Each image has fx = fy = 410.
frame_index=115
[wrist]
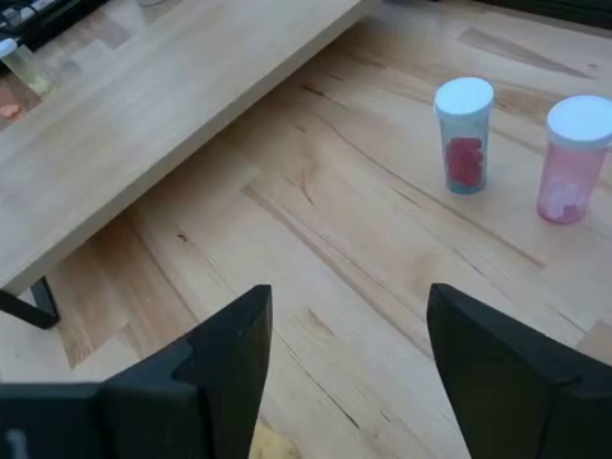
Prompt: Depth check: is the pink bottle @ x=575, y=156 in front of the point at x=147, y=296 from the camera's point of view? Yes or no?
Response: Yes.

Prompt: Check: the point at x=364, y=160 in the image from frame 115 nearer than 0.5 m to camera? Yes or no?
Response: Yes.

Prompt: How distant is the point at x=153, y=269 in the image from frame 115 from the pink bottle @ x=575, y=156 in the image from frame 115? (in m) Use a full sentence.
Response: The point at x=153, y=269 in the image from frame 115 lies at a distance from the pink bottle @ x=575, y=156 in the image from frame 115 of about 0.251 m.

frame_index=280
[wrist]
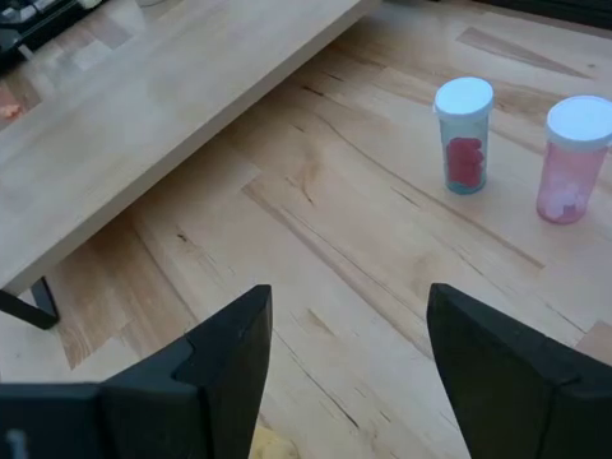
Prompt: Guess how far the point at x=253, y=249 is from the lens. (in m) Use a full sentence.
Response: Seen from the camera, the point at x=253, y=249 lies at a depth of 0.266 m.

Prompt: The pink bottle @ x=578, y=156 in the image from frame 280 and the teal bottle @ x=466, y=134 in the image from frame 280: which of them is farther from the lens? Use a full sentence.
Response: Measured from the camera, the farther of the pink bottle @ x=578, y=156 in the image from frame 280 and the teal bottle @ x=466, y=134 in the image from frame 280 is the teal bottle.

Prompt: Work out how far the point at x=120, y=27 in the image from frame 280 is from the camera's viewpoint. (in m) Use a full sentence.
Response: Looking through the camera, the point at x=120, y=27 in the image from frame 280 is about 0.556 m away.

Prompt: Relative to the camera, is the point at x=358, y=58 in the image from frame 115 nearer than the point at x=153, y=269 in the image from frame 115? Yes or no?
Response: No.

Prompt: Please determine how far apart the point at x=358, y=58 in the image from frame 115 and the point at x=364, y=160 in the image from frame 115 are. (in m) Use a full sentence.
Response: The point at x=358, y=58 in the image from frame 115 and the point at x=364, y=160 in the image from frame 115 are 0.117 m apart.

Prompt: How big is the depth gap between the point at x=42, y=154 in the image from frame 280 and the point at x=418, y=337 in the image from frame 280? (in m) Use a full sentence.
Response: Taking the point at x=418, y=337 in the image from frame 280 as the reference, the point at x=42, y=154 in the image from frame 280 is farther away by 0.127 m.

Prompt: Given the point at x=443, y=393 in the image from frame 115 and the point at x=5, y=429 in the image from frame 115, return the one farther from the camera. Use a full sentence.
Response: Comparing the point at x=443, y=393 in the image from frame 115 with the point at x=5, y=429 in the image from frame 115, the object at greater depth is the point at x=443, y=393 in the image from frame 115.

